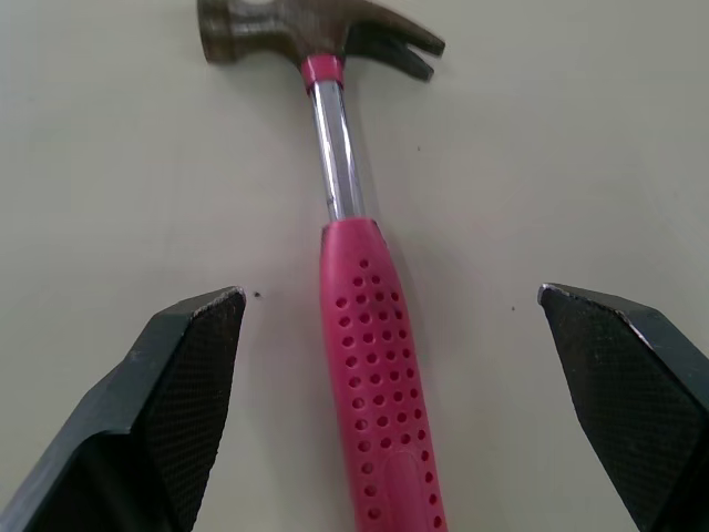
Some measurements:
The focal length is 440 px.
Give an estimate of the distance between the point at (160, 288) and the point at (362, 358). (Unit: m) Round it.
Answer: Somewhere around 0.05 meters.
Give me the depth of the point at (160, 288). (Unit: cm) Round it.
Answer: Close to 11 centimeters.
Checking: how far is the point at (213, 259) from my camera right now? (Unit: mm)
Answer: 114 millimeters or so.
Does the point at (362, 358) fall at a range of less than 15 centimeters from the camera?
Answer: yes
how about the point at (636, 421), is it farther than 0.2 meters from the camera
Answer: no
